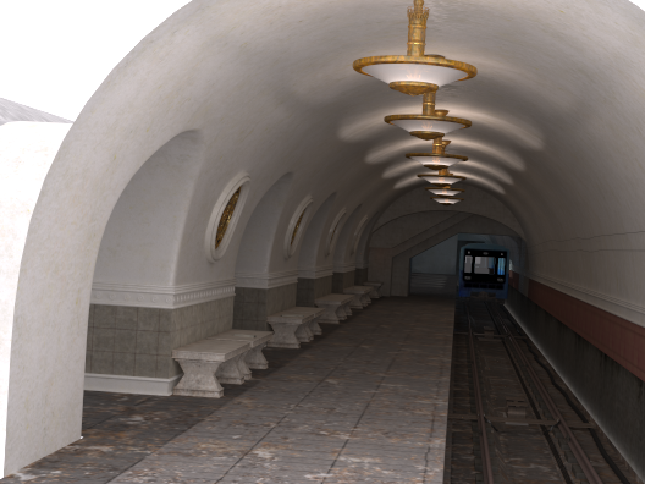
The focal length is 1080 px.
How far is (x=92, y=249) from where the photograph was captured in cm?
936

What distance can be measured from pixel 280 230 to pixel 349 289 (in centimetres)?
1229

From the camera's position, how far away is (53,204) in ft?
26.9

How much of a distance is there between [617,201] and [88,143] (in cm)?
816

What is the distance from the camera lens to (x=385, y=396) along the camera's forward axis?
1306cm

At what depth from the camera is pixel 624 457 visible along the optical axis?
1525 cm

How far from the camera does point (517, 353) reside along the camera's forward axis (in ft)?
97.2

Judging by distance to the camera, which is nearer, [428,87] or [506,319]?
[428,87]

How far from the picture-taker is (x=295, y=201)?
61.2 ft

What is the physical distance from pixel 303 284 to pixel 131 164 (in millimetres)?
14757

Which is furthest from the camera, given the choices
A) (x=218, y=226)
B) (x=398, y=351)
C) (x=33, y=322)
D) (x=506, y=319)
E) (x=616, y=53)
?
(x=506, y=319)

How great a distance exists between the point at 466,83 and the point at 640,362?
14.0 ft

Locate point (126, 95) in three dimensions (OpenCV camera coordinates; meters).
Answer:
(-1.51, -1.12, 8.43)

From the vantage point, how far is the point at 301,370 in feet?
49.7

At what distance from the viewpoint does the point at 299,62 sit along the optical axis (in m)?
11.2

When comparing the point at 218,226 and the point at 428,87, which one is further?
the point at 218,226

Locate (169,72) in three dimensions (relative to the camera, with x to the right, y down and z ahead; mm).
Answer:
(-1234, -1365, 8818)

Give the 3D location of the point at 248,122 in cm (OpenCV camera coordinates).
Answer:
(-82, -133, 1217)

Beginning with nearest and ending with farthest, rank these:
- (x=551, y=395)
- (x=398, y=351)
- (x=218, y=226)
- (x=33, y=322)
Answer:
(x=33, y=322) < (x=218, y=226) < (x=398, y=351) < (x=551, y=395)

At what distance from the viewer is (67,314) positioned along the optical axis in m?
9.00

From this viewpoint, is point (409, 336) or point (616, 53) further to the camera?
point (409, 336)

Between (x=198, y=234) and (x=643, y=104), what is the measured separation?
559 cm

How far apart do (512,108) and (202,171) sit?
16.8ft
